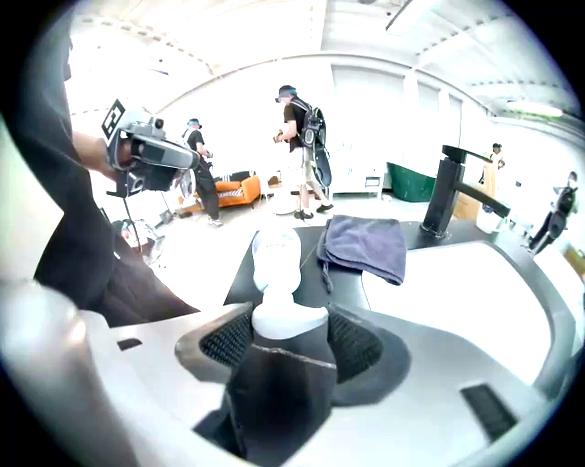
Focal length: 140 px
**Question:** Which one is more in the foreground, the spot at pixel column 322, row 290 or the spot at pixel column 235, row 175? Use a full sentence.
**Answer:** Comparing the spot at pixel column 322, row 290 and the spot at pixel column 235, row 175, the smaller distance from the camera belongs to the spot at pixel column 322, row 290.

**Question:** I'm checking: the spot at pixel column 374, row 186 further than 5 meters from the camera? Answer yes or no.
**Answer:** No

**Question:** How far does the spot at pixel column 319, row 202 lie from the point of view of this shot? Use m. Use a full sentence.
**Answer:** Seen from the camera, the spot at pixel column 319, row 202 lies at a depth of 2.4 meters.

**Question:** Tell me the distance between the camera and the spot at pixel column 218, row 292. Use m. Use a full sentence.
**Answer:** From the lens, the spot at pixel column 218, row 292 is about 1.0 meters away.

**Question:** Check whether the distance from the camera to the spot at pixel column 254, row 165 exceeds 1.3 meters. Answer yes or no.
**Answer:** Yes

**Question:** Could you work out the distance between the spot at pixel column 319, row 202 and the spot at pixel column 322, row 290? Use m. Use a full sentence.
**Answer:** The distance from the spot at pixel column 319, row 202 to the spot at pixel column 322, row 290 is 2.3 meters.

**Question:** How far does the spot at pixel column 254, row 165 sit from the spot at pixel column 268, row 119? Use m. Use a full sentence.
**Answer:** Measured in 3D, the distance from the spot at pixel column 268, row 119 to the spot at pixel column 254, row 165 is 0.9 meters.

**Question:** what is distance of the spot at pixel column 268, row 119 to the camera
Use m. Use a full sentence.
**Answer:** The distance between the lens and the spot at pixel column 268, row 119 is 2.1 meters.

